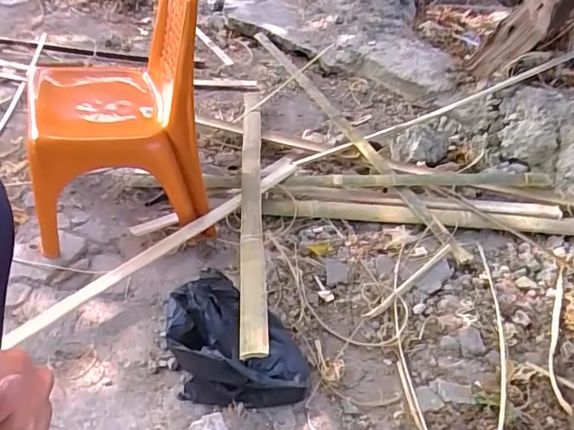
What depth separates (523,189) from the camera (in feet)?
3.25

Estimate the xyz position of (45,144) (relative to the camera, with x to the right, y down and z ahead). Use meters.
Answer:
(-0.383, -0.111, 0.793)

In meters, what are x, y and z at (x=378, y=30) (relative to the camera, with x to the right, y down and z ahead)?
(0.261, -0.530, 1.447)

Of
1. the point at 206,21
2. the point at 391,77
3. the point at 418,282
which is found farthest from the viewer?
the point at 206,21

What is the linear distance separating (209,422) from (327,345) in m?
0.23

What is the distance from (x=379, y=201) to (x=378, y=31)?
672 millimetres

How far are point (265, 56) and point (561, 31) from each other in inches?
30.68

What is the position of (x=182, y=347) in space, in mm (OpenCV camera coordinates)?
(-141, 179, 678)

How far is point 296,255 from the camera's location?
0.90 metres

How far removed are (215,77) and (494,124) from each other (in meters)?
0.77

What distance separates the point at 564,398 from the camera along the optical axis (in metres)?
0.71

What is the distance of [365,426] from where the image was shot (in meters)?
0.69

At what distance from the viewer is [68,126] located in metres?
0.82

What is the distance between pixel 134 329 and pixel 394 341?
0.41 m

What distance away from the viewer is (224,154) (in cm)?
114.3

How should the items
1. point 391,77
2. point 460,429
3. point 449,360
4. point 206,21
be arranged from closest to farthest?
1. point 460,429
2. point 449,360
3. point 391,77
4. point 206,21

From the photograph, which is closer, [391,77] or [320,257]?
[320,257]

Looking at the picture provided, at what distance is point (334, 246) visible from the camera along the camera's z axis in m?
0.93

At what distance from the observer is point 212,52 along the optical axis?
4.939 feet

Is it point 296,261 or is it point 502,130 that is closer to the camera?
point 296,261

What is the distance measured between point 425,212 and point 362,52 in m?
0.62

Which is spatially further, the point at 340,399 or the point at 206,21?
the point at 206,21

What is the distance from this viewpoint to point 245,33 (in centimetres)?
157.7
